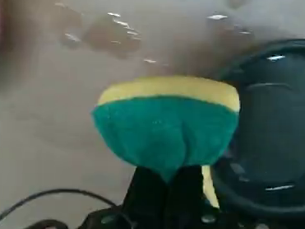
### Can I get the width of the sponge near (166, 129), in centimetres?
Looks like 6.2 centimetres.

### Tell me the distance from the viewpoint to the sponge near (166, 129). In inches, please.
I'd estimate 5.4 inches.

